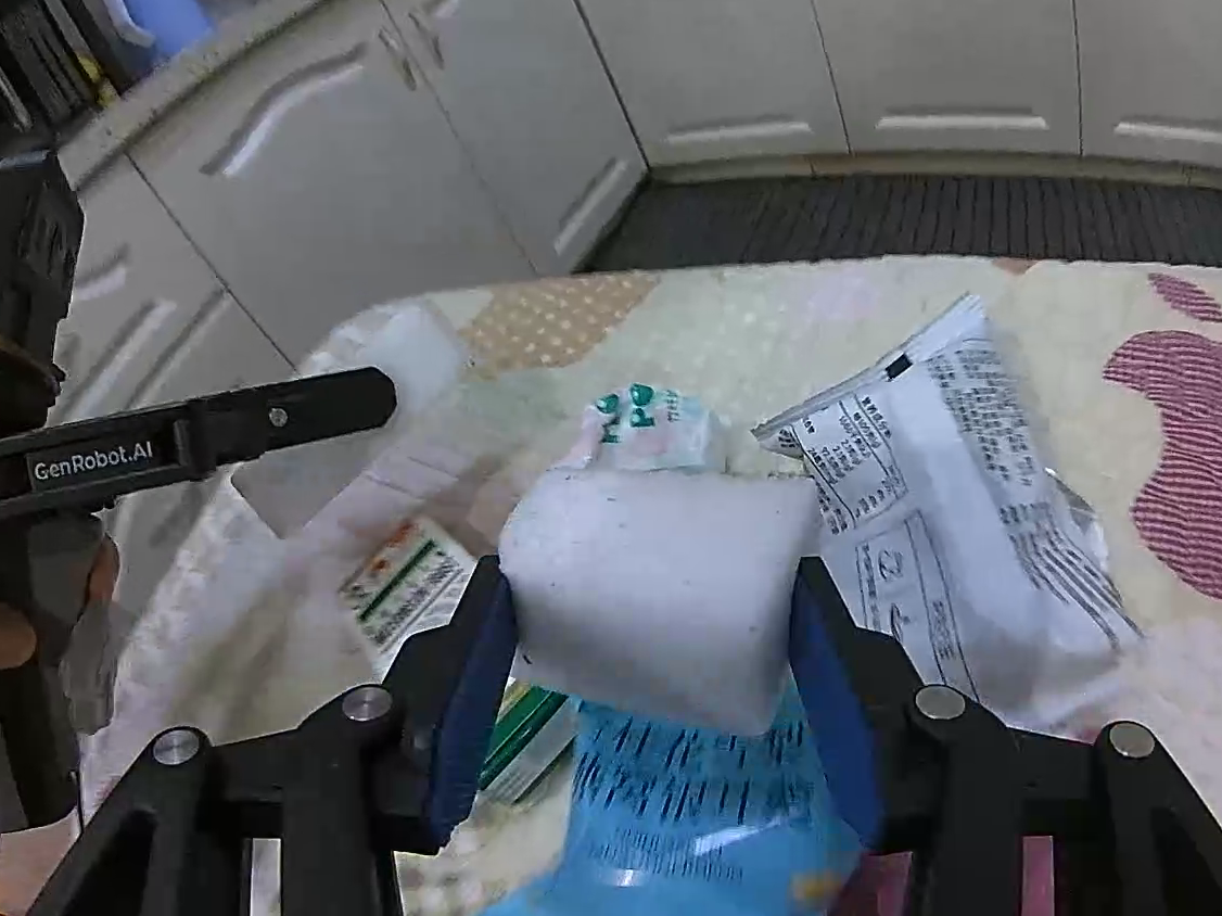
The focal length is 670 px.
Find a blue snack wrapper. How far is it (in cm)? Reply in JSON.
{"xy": [688, 862], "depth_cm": 11.4}
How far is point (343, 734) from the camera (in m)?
0.069
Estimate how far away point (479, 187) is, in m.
1.017
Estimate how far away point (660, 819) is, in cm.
12.2
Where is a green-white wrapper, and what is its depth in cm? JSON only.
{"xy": [650, 421], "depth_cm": 20.4}
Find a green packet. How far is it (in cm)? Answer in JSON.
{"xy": [415, 580], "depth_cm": 21.2}
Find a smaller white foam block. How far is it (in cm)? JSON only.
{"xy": [659, 600], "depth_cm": 10.3}
